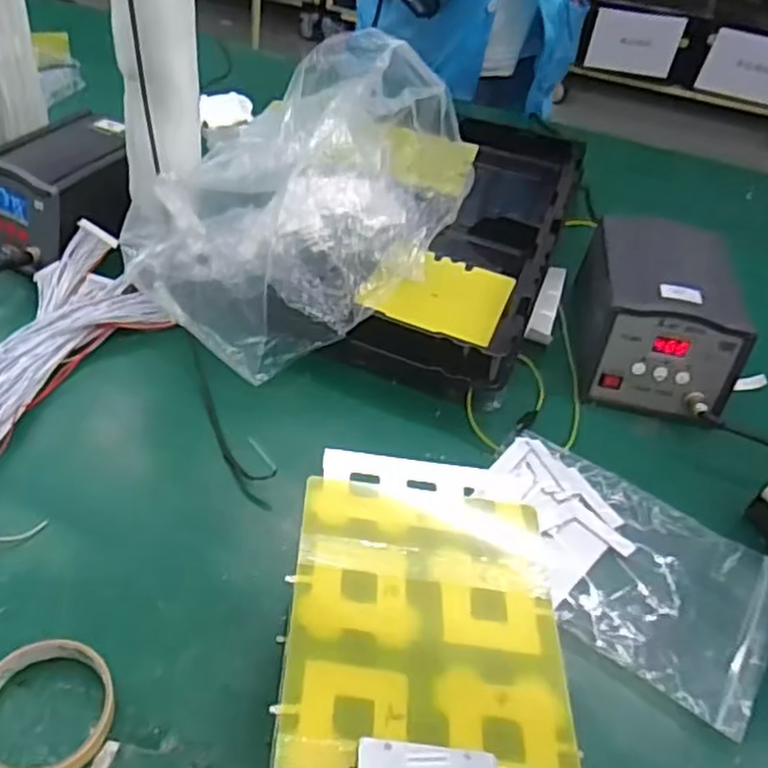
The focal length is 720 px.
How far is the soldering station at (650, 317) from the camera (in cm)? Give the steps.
Endpoints: (661, 217), (661, 417)
Physical span ≈ 19.7 cm
Apparent span = 417 − 217 = 200 px
Distance from the camera = focal length × physical span ÷ apparent span = 720 × 19.7 ÷ 200 = 70.9 cm
